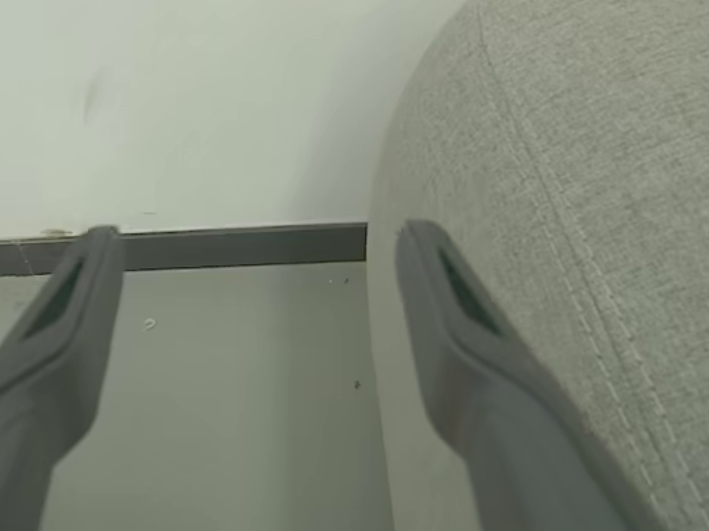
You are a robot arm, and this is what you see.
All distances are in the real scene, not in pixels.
<question>Judging from the image, how far is the point at (364, 130) from the point at (348, 266)?</question>
<answer>Just about 14.7 centimeters.</answer>
<question>Can you estimate how far the point at (555, 428) is from the point at (662, 37)?</question>
<answer>My estimate is 19.1 centimeters.</answer>
<question>Tell me the distance from the viewpoint to the point at (38, 99).</question>
<answer>About 45.9 centimeters from the camera.</answer>
